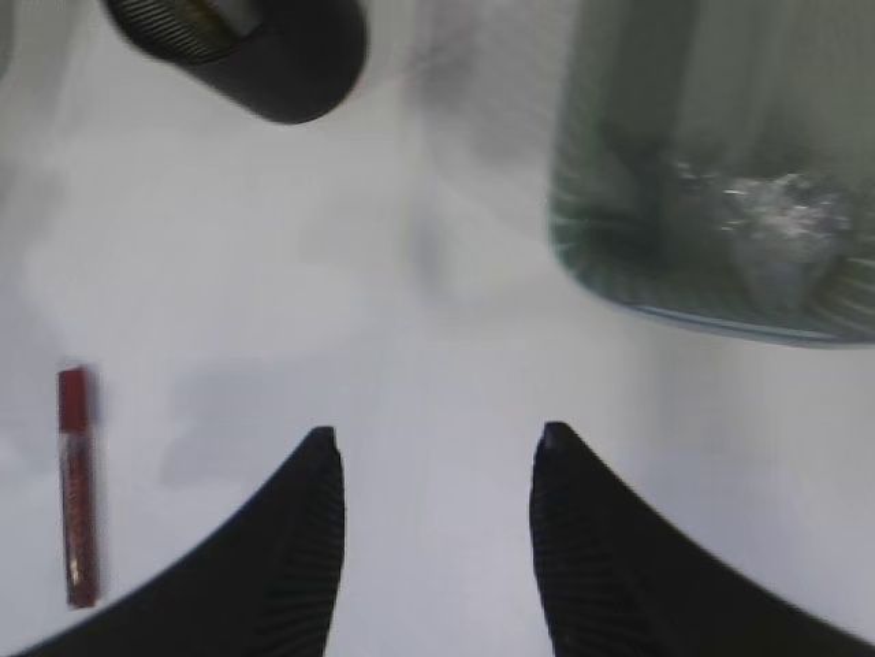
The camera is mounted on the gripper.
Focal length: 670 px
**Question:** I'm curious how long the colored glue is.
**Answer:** Probably 0.132 m.

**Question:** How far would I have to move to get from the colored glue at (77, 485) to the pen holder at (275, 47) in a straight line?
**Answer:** About 0.261 m, straight-line.

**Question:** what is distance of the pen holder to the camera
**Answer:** Maybe 0.269 m.

